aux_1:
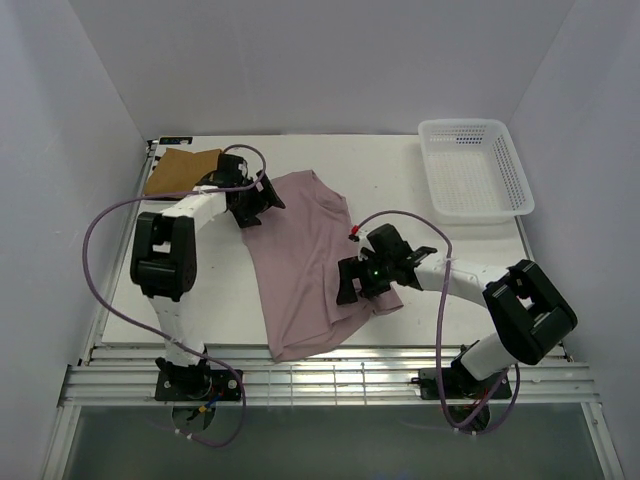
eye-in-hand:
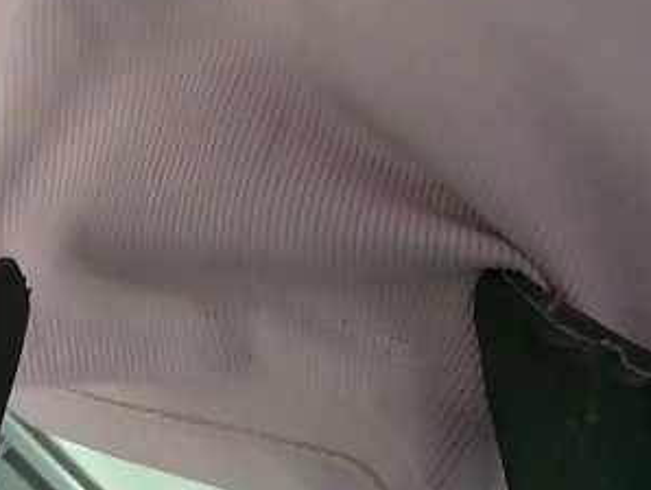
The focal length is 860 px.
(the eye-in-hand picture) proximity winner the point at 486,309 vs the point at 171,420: The point at 486,309.
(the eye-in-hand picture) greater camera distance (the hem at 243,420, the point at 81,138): The hem at 243,420.
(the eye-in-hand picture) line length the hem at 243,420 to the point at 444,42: 0.093 meters.
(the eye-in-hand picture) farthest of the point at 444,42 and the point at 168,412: The point at 168,412.
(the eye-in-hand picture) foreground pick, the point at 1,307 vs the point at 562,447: The point at 562,447.
